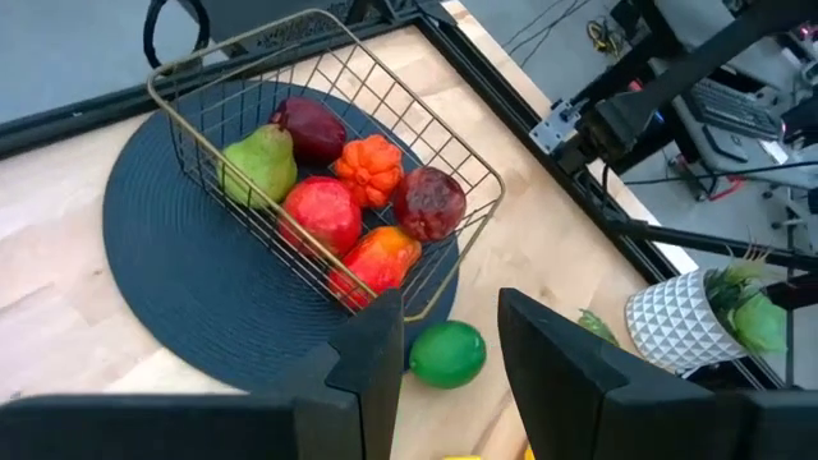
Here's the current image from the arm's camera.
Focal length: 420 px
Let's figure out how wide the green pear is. roughly 7.5 centimeters
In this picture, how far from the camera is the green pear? roughly 38.2 centimeters
